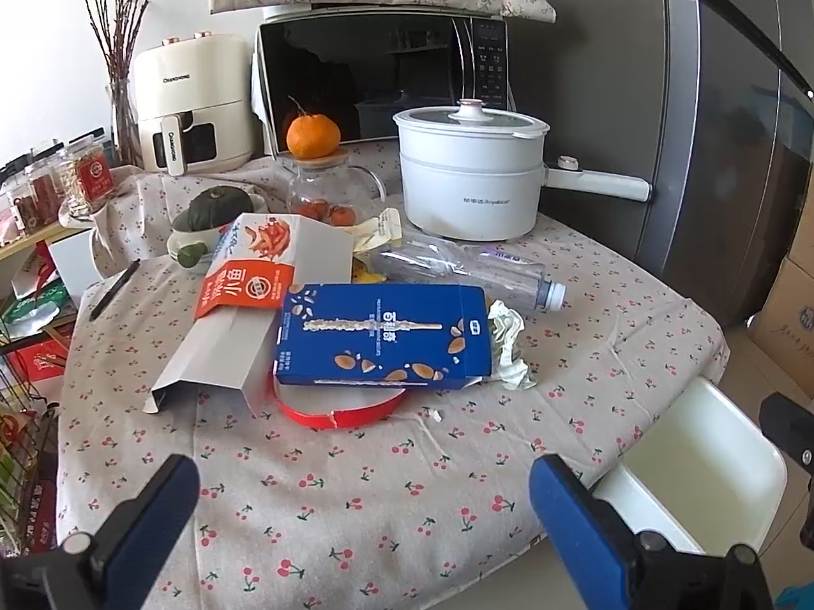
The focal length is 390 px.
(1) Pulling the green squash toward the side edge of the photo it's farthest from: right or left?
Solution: Right
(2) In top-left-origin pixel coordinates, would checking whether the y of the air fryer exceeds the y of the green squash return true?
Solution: No
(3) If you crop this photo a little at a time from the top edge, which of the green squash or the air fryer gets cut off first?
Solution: The air fryer
